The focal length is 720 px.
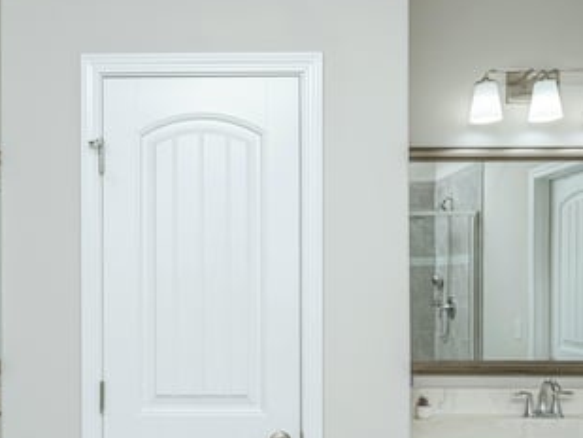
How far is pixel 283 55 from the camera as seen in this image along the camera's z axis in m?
2.33

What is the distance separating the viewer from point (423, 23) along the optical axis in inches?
123

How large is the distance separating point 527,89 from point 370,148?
1071mm

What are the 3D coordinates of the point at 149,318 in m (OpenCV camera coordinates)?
(-0.45, 0.31, 2.23)

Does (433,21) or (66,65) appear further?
(433,21)

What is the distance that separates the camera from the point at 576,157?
310 cm

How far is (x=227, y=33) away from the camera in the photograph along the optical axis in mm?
2330

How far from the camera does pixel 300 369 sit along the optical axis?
2.25m

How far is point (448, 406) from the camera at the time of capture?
296cm

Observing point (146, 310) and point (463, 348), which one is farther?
point (463, 348)

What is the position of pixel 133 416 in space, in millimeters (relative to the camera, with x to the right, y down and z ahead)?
(-500, 622, 2189)

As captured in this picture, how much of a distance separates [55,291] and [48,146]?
460 mm

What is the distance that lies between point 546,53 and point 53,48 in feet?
6.52

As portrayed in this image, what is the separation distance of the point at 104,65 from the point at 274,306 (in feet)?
3.05

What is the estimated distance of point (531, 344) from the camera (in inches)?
118

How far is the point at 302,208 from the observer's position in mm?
2297

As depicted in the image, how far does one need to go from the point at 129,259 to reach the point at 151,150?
36 cm

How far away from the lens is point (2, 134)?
2216mm

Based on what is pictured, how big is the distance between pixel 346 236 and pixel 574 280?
4.02 ft

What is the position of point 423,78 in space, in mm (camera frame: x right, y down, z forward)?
(525, -564, 3098)

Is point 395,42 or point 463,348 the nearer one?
point 395,42
